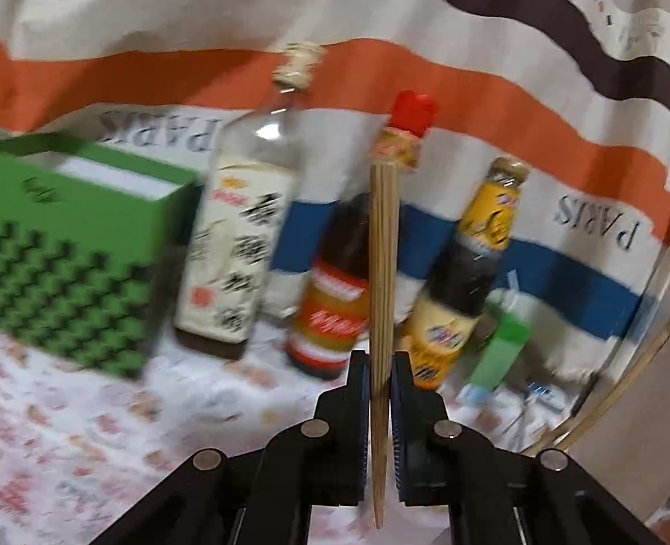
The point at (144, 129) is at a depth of 0.281 m.
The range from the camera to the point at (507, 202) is 0.276 m.
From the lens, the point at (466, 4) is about 0.245 m away.
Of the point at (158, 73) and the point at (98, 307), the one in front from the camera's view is the point at (98, 307).
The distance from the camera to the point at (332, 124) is 0.259 m.
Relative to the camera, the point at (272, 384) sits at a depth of 0.276 m.
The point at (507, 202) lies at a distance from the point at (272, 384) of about 0.256 m.
